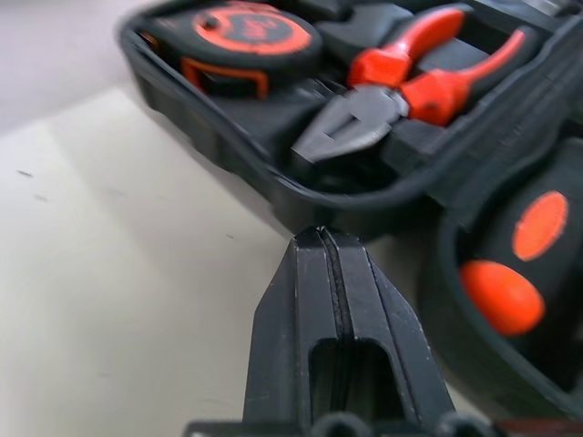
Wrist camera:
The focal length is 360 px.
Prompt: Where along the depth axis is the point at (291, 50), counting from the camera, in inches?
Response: About 5.3 inches.

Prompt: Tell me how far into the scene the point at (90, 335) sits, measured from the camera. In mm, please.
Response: About 106 millimeters.

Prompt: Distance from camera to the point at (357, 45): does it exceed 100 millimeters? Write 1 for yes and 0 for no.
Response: 1

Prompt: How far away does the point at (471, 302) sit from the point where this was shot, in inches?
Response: About 3.2 inches.

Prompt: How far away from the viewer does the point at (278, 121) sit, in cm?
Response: About 12.0 centimeters.

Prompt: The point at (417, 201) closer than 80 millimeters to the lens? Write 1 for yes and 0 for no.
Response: 0

